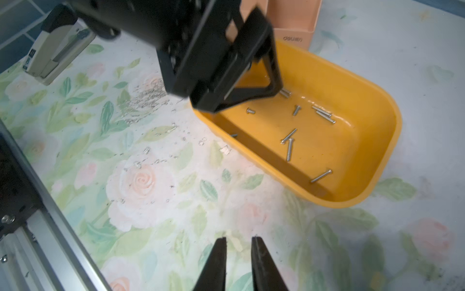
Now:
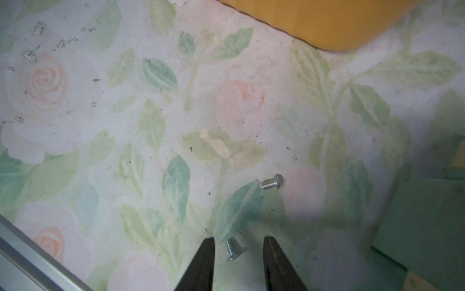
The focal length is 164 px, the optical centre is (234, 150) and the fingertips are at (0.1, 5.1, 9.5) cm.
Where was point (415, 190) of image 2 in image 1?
out of view
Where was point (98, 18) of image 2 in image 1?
[180, 151]
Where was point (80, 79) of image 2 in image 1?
[163, 183]
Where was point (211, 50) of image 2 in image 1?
[239, 183]
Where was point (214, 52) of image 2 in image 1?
[240, 184]
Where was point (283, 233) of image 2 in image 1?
out of view
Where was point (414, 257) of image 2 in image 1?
out of view
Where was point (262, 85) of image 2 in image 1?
[265, 209]
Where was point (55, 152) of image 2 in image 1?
[138, 226]
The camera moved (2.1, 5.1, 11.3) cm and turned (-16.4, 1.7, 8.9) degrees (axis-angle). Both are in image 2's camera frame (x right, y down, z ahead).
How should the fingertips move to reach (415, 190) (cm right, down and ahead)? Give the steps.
Same point in image 1: out of view, so can't triangulate
Depth: about 10.8 cm
Right of the camera: about 12.0 cm
Down from the camera: about 2.5 cm
Offset = (right, down, depth) - fingertips = (12.0, 2.5, 10.8) - (0.1, 5.1, 9.5) = (11.9, -2.6, 1.3) cm
Between the fingers? no
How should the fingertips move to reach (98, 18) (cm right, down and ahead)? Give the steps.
Same point in image 1: (180, 151)
Lens distortion: small, but non-square pixels can throw off triangulation
Depth: about 14.7 cm
Right of the camera: about -12.3 cm
Down from the camera: about -11.1 cm
Offset = (right, down, depth) - fingertips = (-12.3, -11.1, 14.7) - (0.1, 5.1, 9.5) = (-12.4, -16.2, 5.2) cm
Between the fingers? no
